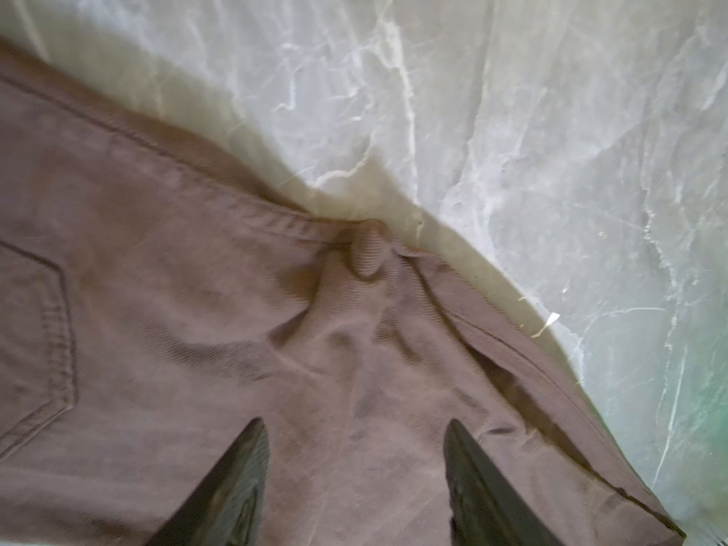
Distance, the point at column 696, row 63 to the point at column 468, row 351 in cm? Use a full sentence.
The direct distance between the point at column 696, row 63 and the point at column 468, row 351 works out to 17.9 cm.
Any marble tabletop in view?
yes
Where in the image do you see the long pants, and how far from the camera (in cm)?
column 148, row 307, 13.2 cm
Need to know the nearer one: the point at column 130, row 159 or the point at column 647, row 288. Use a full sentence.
Weighing the point at column 130, row 159 against the point at column 647, row 288 for camera distance, the nearer is the point at column 130, row 159.
